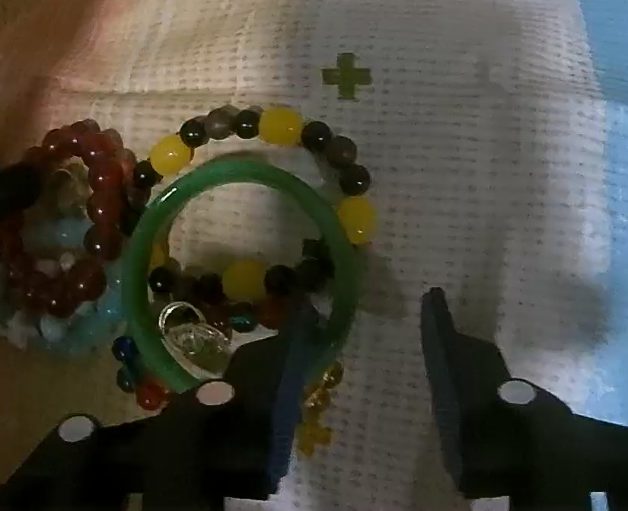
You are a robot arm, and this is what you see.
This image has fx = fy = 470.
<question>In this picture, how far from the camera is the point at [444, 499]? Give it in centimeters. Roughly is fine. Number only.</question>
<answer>12</answer>
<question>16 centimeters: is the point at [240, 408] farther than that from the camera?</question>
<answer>nope</answer>
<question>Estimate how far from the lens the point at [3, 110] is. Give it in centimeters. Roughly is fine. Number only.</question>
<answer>18</answer>
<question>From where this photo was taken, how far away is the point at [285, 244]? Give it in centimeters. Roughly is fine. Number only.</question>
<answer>14</answer>
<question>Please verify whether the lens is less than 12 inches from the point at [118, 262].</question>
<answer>yep</answer>
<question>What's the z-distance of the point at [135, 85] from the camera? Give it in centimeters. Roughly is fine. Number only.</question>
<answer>16</answer>
